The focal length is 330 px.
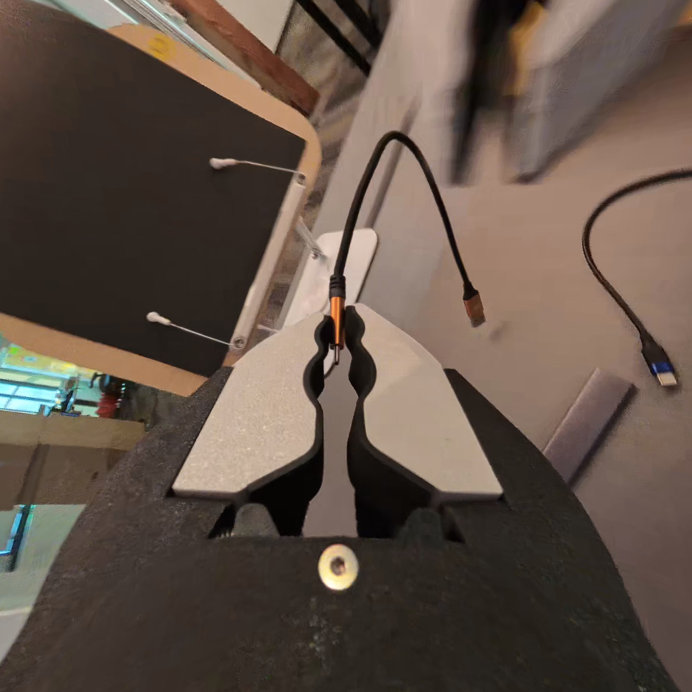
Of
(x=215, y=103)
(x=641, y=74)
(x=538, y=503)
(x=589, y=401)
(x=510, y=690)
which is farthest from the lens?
(x=215, y=103)

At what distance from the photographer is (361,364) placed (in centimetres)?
10.0

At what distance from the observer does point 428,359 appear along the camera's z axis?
0.329 feet

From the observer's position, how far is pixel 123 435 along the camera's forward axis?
287.2cm

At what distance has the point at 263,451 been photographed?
71 mm

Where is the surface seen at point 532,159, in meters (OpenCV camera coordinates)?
(0.039, -0.040, 0.069)

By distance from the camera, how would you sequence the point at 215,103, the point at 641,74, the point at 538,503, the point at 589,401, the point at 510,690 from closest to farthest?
the point at 510,690 < the point at 538,503 < the point at 589,401 < the point at 641,74 < the point at 215,103

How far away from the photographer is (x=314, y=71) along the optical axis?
2963 millimetres

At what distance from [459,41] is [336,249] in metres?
0.46

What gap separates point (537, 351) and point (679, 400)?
84 millimetres

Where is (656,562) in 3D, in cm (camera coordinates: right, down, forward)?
(17.2, 11.9, 19.0)

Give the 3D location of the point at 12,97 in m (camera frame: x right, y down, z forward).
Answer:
(-0.317, -0.237, 0.303)

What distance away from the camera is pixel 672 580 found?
18.4 cm

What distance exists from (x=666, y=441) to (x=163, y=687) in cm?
26.5

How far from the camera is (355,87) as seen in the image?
2.25 meters

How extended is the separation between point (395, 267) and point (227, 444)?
372 millimetres

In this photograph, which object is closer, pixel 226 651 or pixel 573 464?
pixel 226 651

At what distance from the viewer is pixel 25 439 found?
235.3 cm

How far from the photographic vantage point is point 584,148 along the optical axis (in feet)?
0.92

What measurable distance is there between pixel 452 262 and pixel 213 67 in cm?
32.2

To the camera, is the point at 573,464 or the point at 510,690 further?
the point at 573,464

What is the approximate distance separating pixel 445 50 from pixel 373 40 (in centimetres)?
282.0

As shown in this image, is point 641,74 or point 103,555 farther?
point 641,74
